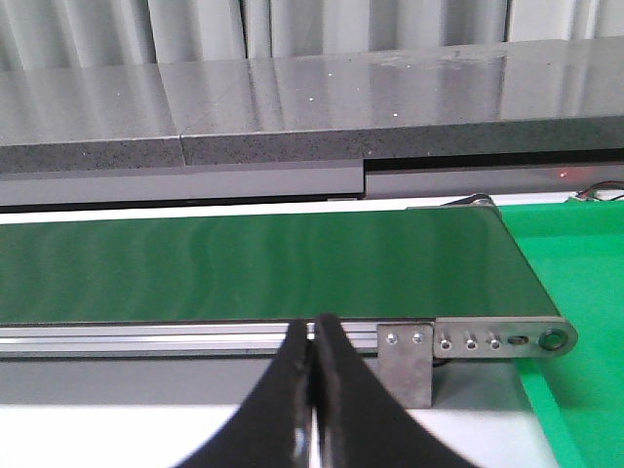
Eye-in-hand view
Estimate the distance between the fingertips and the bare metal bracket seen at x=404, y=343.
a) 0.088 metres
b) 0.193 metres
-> b
